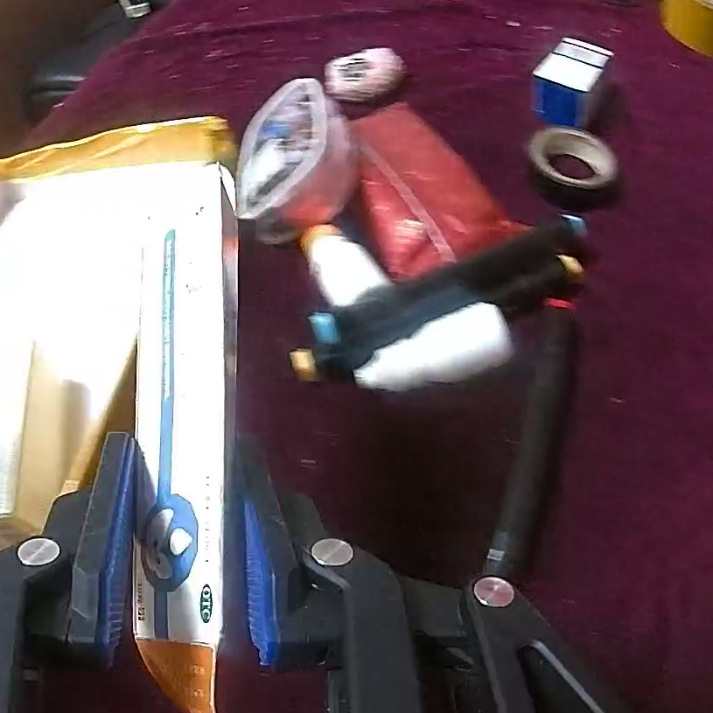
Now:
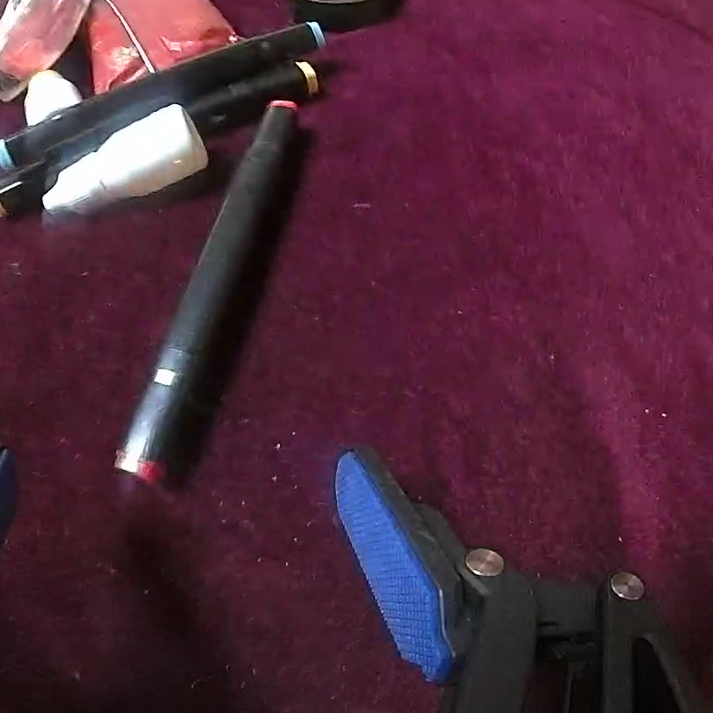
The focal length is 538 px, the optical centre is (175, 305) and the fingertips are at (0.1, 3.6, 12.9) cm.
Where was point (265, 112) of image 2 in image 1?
[545, 308]
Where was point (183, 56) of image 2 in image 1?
[473, 241]
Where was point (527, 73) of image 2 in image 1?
out of view
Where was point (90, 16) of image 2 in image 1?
[361, 172]
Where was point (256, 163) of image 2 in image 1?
[550, 366]
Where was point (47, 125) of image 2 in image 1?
[366, 304]
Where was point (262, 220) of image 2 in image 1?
[557, 418]
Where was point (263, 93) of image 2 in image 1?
[540, 286]
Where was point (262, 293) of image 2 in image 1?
[556, 485]
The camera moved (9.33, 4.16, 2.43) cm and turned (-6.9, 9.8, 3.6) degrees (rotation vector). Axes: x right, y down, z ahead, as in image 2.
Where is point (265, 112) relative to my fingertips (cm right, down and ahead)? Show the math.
Same point in image 1: (545, 308)
Lens distortion: too large to triangulate
Estimated depth ≈ 19.3 cm
Right of the camera ≈ 3.4 cm
Down from the camera ≈ -7.3 cm
Offset = (right, down, depth) - fingertips = (3.4, -7.3, 19.3) - (0.1, 3.6, 12.9) = (3.3, -10.9, 6.4) cm
Between the fingers? no
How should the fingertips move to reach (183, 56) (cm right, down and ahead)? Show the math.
Same point in image 1: (473, 241)
Lens distortion: too large to triangulate
Estimated depth ≈ 21.5 cm
Right of the camera ≈ 0.3 cm
Down from the camera ≈ -10.8 cm
Offset = (right, down, depth) - fingertips = (0.3, -10.8, 21.5) - (0.1, 3.6, 12.9) = (0.2, -14.4, 8.6) cm
Between the fingers? no
